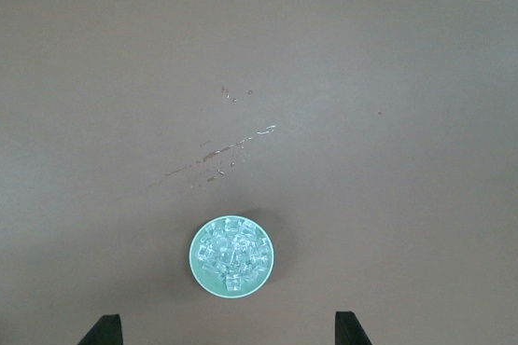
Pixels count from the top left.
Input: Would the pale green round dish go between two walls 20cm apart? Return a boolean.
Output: True
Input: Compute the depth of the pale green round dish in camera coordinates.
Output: Estimated at 58.5cm.
